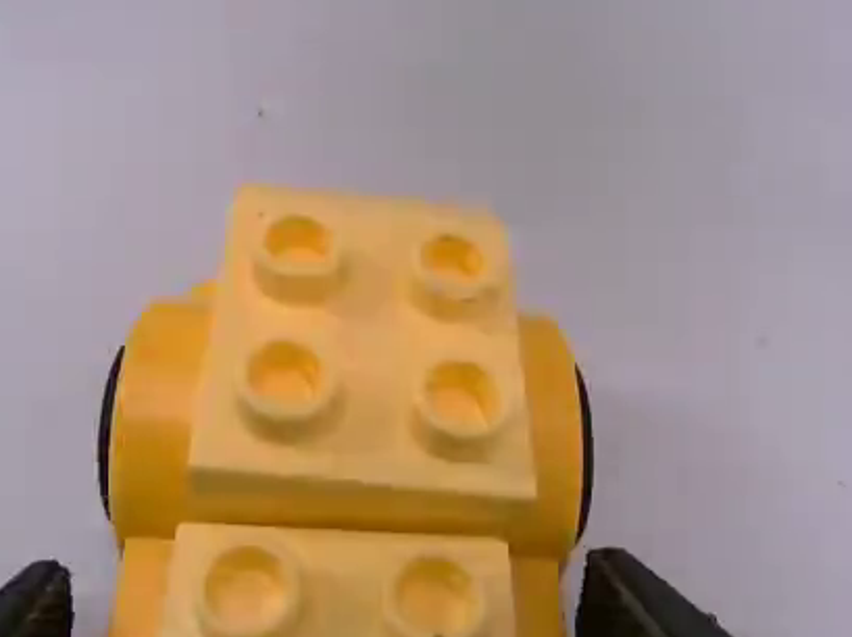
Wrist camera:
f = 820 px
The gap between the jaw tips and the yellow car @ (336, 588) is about 22 mm.
